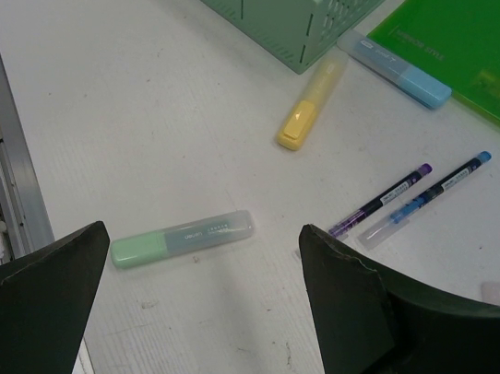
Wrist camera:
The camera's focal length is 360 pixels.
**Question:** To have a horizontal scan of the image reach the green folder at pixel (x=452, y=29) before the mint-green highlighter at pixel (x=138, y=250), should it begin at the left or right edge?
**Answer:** right

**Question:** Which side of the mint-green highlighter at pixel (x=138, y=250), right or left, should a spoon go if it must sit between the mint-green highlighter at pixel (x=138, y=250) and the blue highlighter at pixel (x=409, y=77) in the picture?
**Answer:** right

